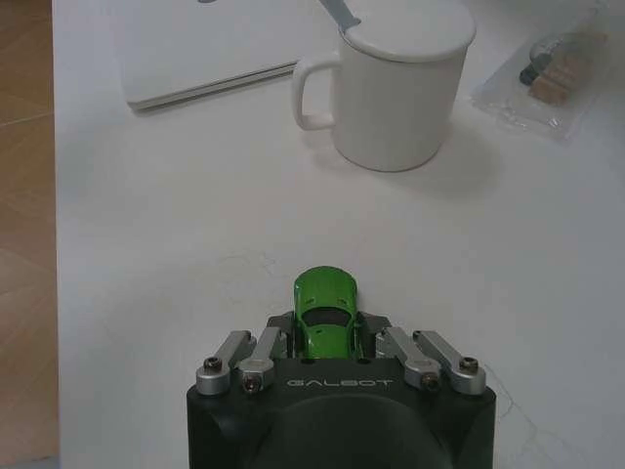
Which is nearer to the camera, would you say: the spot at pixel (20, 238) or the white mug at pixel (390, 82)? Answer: The white mug at pixel (390, 82)
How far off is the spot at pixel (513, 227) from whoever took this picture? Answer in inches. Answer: 10.4 inches
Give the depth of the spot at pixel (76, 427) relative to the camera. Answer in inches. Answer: 7.9 inches
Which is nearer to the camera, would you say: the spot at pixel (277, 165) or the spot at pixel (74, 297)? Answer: The spot at pixel (74, 297)
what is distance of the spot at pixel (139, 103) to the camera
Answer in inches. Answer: 13.0 inches
